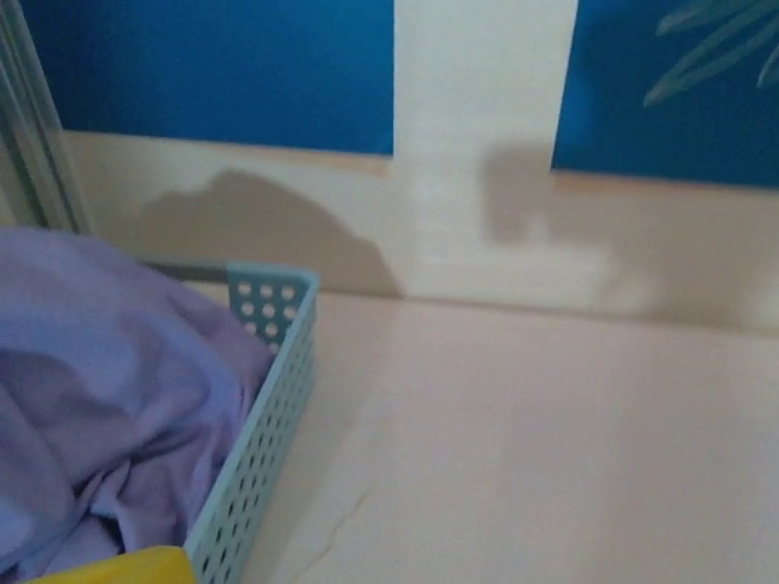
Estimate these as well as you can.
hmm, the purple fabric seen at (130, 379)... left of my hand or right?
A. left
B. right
A
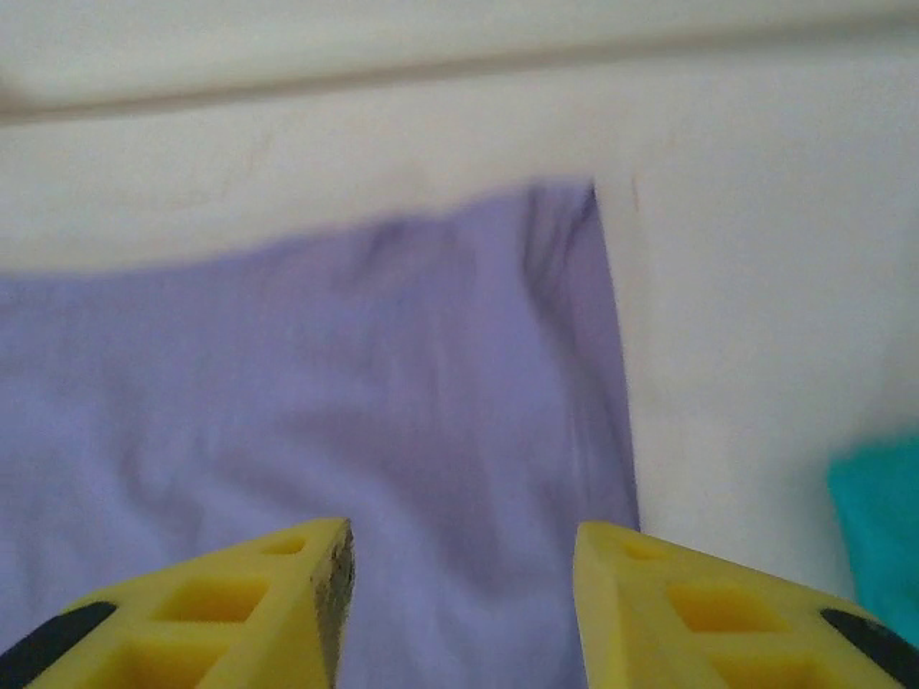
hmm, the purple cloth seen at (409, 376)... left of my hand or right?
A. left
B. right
A
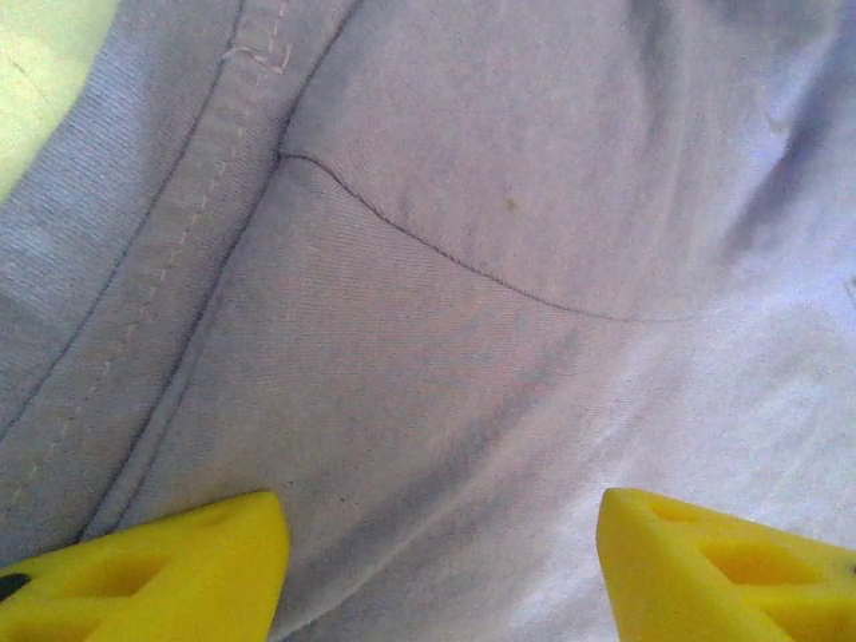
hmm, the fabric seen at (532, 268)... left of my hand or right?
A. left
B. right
B
